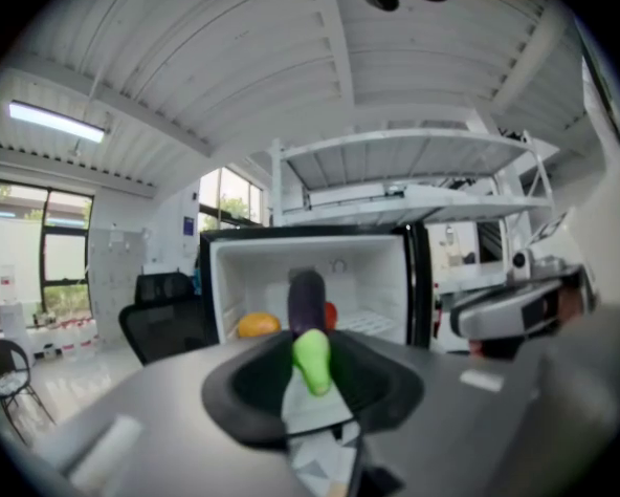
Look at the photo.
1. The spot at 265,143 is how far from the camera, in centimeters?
167.9 centimeters
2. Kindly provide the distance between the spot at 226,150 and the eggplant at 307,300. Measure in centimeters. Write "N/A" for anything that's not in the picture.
245.8 centimeters
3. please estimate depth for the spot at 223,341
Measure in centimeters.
22.0 centimeters
